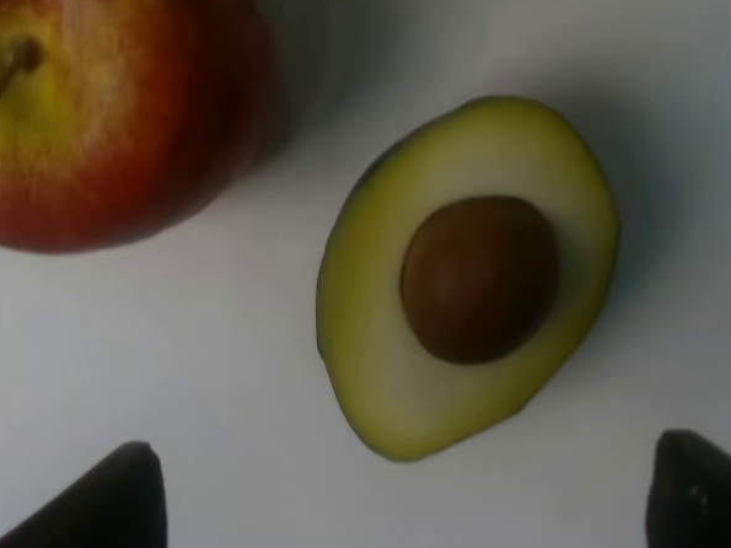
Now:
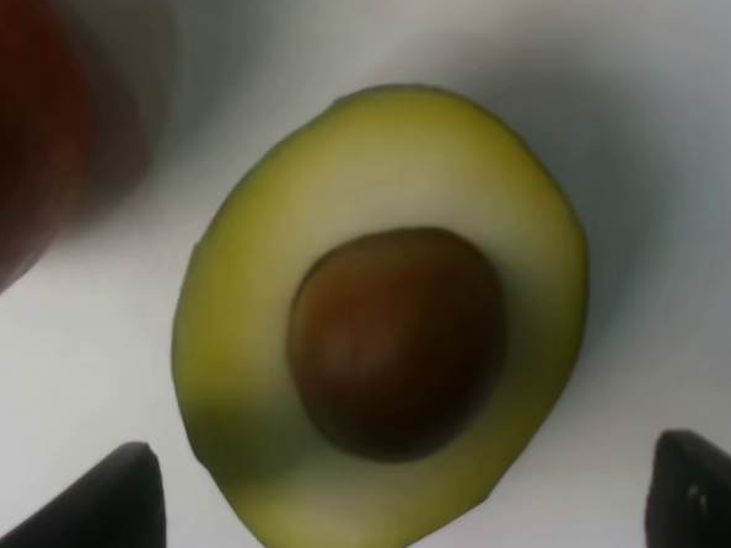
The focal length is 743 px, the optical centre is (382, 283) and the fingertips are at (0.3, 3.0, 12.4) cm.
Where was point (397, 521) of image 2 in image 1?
[454, 419]
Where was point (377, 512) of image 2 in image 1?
[441, 409]
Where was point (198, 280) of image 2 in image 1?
[349, 218]
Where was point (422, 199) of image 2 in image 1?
[513, 178]
